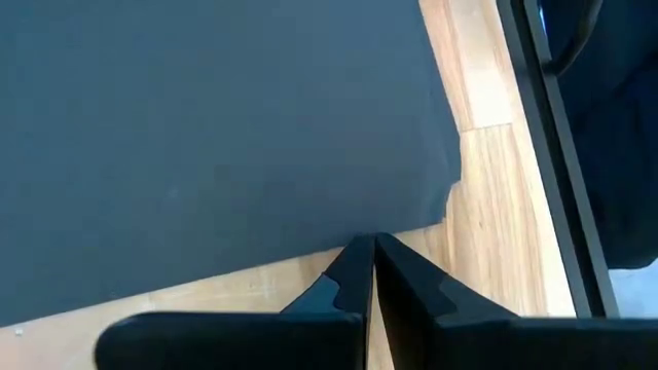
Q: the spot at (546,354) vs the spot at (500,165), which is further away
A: The spot at (500,165) is the farther one.
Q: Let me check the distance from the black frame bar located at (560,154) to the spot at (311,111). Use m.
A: About 0.102 metres.
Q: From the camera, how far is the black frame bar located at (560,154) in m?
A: It's about 0.133 metres away.
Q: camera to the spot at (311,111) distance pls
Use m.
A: Maybe 0.110 metres.
